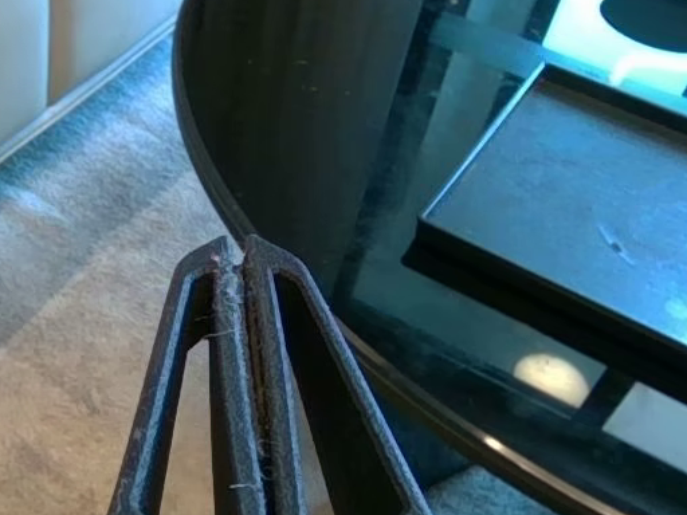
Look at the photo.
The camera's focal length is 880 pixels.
Prompt: Could you estimate how far point (478,475) is from the camera, in inches? Roughly is fine.
Response: 39in

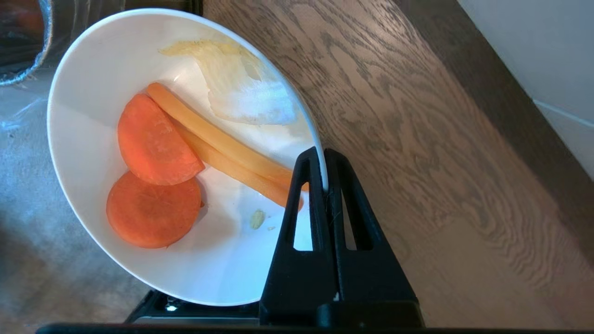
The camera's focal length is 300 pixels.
Prompt: Could you estimate how far the dish near (92,93) is from the camera, in inches? Roughly is fine.
Response: 5in

